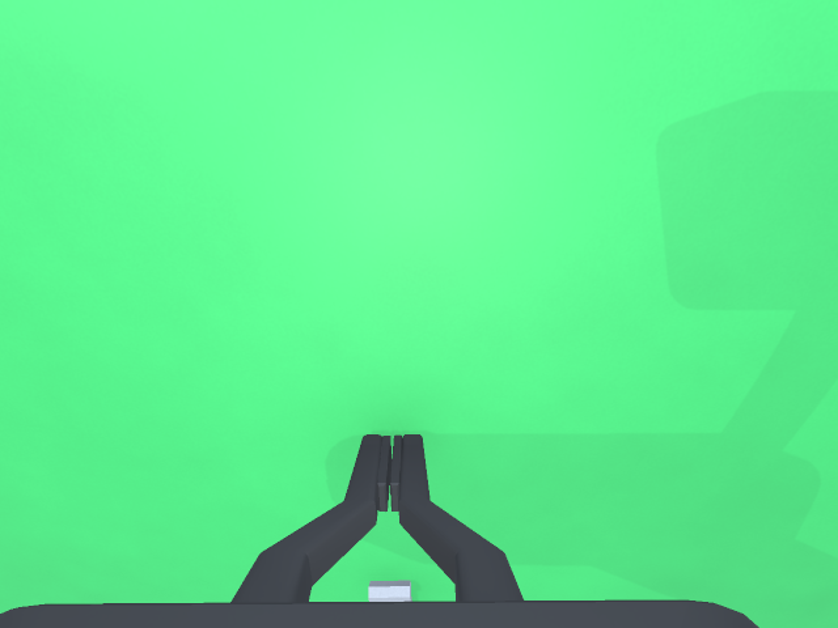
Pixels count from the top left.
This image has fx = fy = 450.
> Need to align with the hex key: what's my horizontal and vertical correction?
left: 0.4 cm, then down: 8.1 cm
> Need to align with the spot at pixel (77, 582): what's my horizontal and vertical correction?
left: 13.8 cm, then down: 8.8 cm
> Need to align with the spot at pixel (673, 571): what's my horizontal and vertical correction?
right: 10.9 cm, then down: 7.0 cm
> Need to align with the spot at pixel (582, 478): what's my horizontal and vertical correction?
right: 6.3 cm, then down: 1.7 cm
